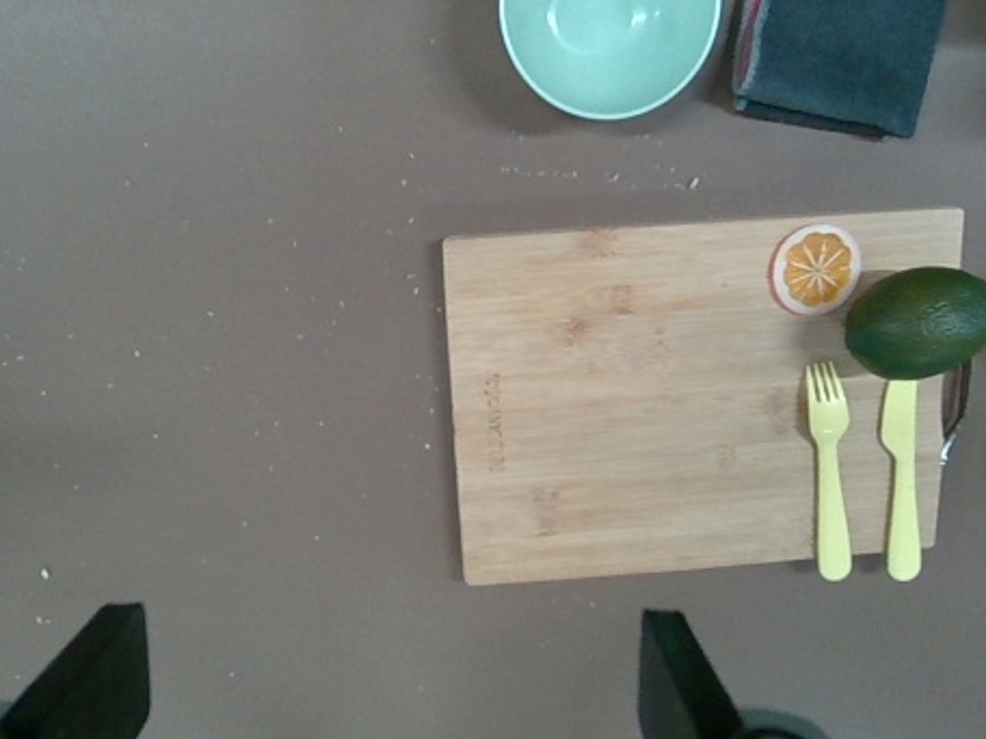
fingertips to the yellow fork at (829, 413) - 45 cm.
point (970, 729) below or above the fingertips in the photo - Below.
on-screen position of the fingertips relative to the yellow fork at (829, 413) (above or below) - Below.
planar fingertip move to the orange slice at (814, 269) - Right by 24 cm, up by 5 cm.
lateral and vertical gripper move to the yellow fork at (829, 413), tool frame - Right by 25 cm, down by 4 cm.
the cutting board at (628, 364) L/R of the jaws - Right.
